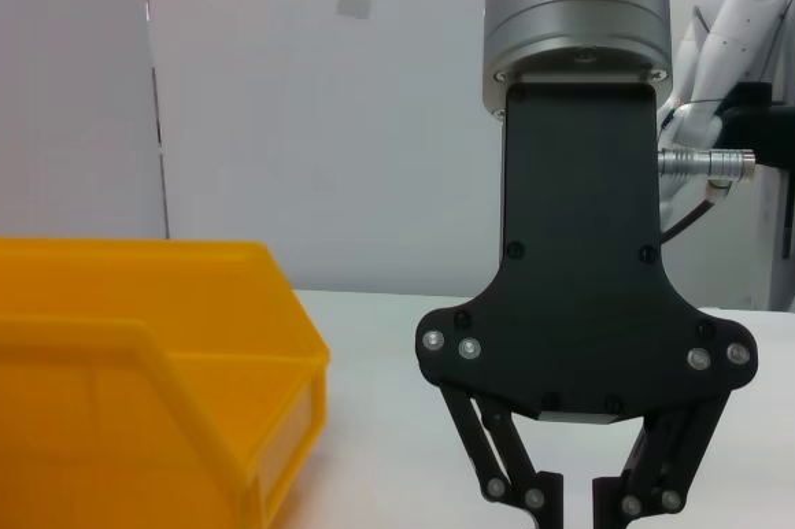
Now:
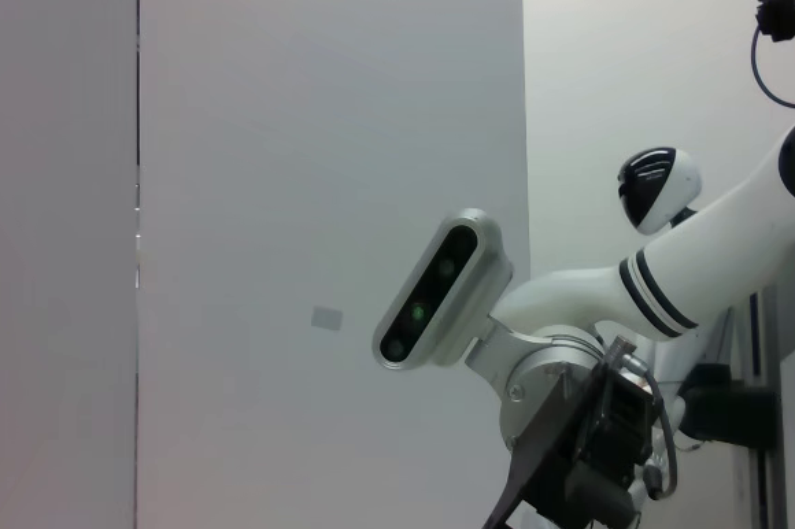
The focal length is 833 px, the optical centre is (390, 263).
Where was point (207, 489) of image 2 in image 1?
[236, 189]
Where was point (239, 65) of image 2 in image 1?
out of view
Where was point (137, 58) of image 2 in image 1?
out of view
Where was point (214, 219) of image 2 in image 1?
out of view
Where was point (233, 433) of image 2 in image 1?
[259, 132]
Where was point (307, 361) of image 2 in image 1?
[334, 54]
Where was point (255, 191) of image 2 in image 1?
out of view
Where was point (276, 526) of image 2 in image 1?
[307, 225]
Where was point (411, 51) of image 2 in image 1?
out of view
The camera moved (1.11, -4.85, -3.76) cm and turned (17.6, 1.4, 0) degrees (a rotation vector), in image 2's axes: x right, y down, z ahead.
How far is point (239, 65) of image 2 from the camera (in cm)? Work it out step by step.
Match in image 1: out of view, so can't triangulate
Depth ≈ 86.7 cm
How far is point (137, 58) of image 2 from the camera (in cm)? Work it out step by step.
Match in image 1: out of view, so can't triangulate
Depth ≈ 87.4 cm
